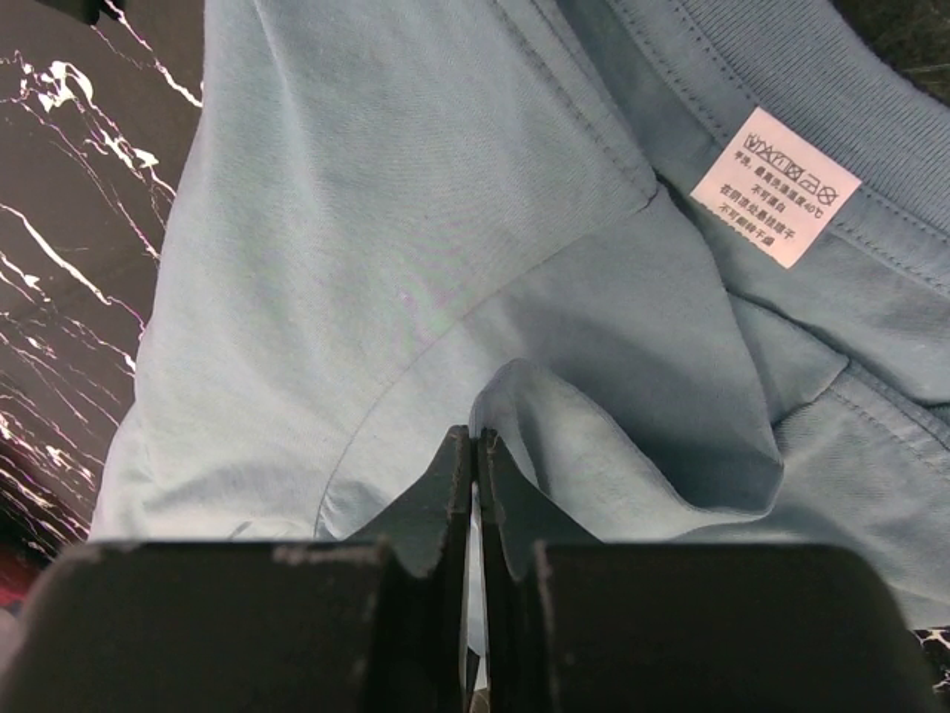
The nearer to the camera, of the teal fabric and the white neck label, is the white neck label.
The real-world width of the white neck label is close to 1.0 inches.
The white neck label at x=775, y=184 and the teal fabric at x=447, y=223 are 3.0 inches apart.
